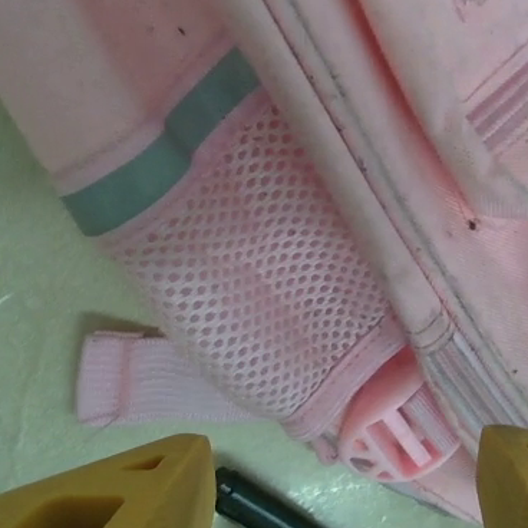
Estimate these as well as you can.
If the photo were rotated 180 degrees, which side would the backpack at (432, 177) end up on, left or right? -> Left
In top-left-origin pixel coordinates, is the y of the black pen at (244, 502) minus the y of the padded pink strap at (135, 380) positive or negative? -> Positive
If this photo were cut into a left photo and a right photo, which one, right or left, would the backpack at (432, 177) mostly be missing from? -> Left
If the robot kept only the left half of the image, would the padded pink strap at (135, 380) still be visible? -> Yes
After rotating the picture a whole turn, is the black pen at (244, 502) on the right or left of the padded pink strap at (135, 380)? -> Right
